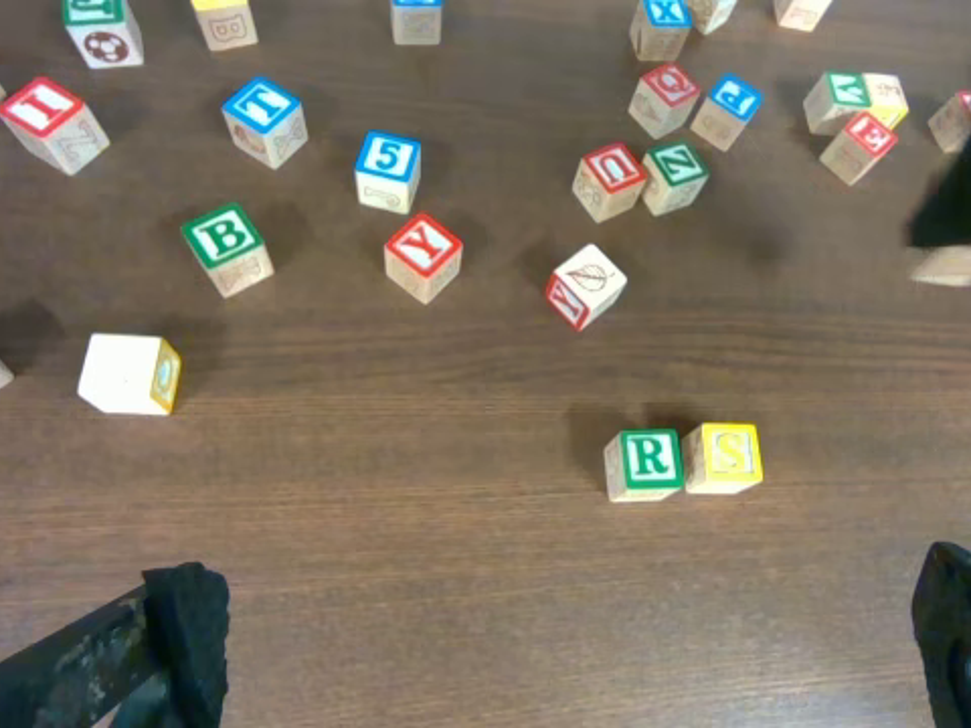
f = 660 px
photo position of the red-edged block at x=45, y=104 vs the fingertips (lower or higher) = Higher.
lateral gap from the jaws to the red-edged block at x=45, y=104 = 26.1cm to the left.
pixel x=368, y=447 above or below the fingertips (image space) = Above.
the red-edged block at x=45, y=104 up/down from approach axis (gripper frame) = 4.6cm up.
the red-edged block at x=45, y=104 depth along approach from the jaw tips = 29.0cm.
